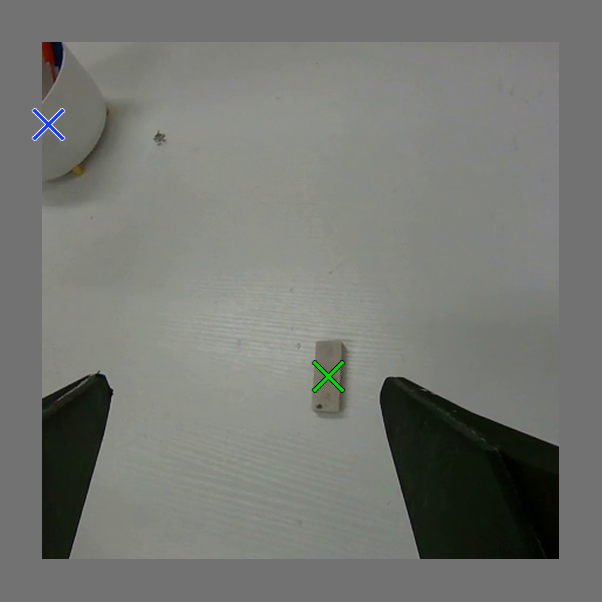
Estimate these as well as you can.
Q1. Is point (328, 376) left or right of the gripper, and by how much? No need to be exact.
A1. 0.06 meters to the right

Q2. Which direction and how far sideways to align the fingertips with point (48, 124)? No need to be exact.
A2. 0.20 meters to the left

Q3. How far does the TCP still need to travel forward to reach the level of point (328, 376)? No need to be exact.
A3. 0.11 meters

